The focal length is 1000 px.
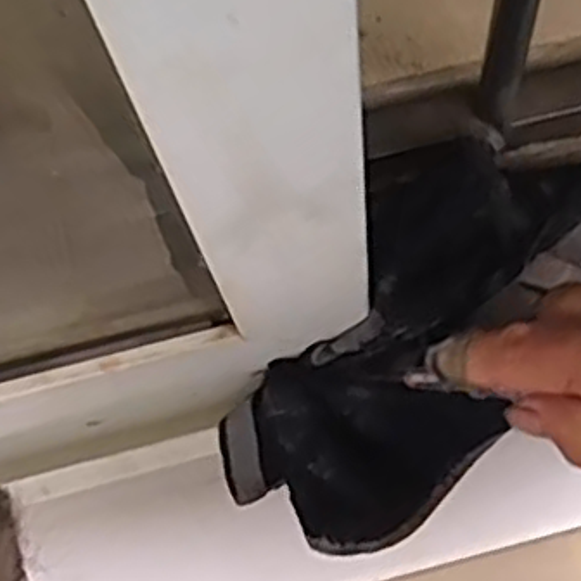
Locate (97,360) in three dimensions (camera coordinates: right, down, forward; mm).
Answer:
(-69, 25, 368)

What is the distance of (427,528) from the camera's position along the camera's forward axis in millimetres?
1225

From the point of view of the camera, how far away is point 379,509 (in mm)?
380

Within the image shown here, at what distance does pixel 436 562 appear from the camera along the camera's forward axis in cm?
122.0

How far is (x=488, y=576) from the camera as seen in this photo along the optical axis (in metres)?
1.204

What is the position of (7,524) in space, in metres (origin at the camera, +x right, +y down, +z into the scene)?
(-0.076, 0.064, 0.281)

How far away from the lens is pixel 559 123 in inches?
19.00

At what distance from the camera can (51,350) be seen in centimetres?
37.3

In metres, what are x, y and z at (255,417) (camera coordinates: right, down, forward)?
(-0.013, 0.050, 0.399)

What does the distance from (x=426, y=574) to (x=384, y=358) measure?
0.895 meters

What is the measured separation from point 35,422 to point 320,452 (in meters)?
0.126

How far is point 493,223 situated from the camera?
405 millimetres

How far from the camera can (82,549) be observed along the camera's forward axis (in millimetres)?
1182

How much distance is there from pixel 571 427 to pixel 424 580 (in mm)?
961

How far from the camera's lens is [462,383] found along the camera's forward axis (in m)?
0.338
